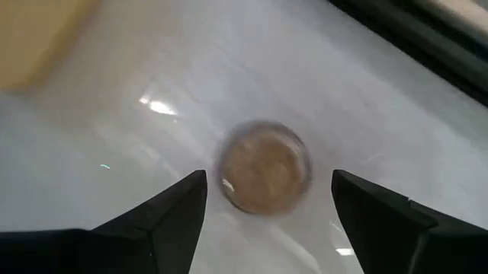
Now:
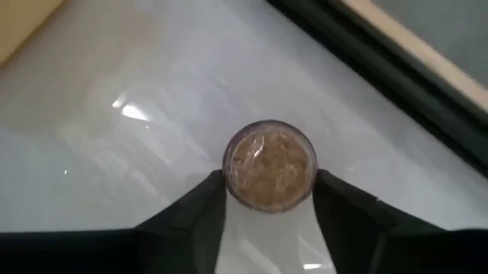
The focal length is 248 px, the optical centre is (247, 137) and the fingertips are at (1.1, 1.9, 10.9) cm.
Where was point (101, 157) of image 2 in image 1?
[133, 151]
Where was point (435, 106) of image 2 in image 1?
[477, 65]
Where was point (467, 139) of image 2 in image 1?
out of view
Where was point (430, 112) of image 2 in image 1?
[472, 73]
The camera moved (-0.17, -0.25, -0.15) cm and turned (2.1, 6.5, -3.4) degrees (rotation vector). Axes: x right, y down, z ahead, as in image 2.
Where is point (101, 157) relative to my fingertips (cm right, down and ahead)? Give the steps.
Match in image 1: (133, 151)
Lens distortion: small
Corrected for the turn = (133, 151) rotated by (-2.1, -6.5, 3.4) degrees = (96, 153)
Shift in x = 96 − 101 = -5 px, too small to triangulate
Estimated depth ≈ 16.0 cm
Right of the camera = (x − centre x) × depth / focal length = (101 − 247) × 16.0 / 248 = -9.4 cm
Down from the camera = (y − centre y) × depth / focal length = (157 − 137) × 16.0 / 248 = 1.3 cm
From the fingertips = (right, down, depth) − fingertips = (-9.4, 1.3, 16.0) − (1.1, 1.9, 10.9) = (-10.5, -0.6, 5.1) cm
Between the fingers? no
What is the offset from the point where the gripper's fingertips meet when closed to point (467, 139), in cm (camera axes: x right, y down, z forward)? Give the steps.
Match in image 1: out of view, so can't triangulate
Estimated depth ≈ 14.0 cm
Right of the camera ≈ 12.6 cm
Down from the camera ≈ 0.1 cm
From the fingertips = (right, down, depth) − fingertips = (12.6, 0.1, 14.0) − (1.1, 1.9, 10.9) = (11.5, -1.8, 3.1) cm
Between the fingers? no
